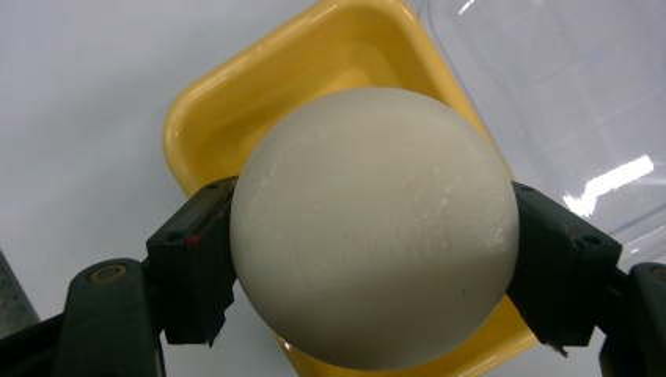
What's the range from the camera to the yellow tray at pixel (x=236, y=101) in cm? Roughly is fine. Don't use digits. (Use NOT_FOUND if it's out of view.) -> twelve centimetres
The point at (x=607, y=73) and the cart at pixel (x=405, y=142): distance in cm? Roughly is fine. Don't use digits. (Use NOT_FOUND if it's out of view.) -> NOT_FOUND
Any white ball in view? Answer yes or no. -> yes
